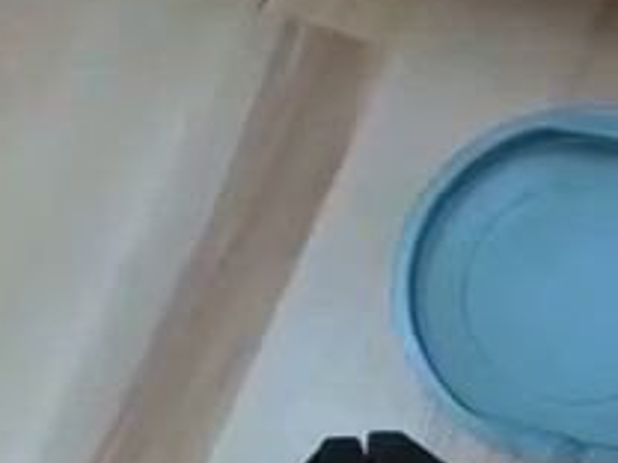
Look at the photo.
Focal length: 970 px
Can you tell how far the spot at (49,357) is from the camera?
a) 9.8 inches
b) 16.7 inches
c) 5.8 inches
a
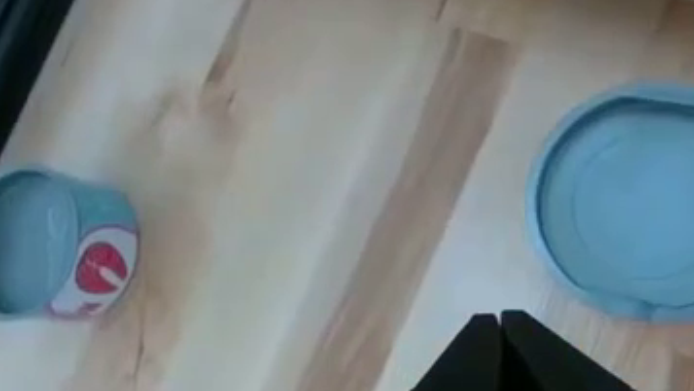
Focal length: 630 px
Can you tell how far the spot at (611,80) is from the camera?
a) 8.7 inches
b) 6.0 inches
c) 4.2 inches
a
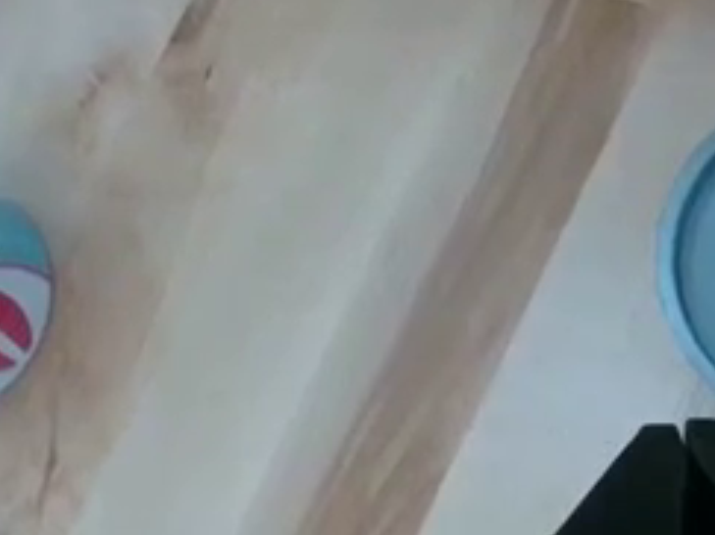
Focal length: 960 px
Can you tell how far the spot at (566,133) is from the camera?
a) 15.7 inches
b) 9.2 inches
b
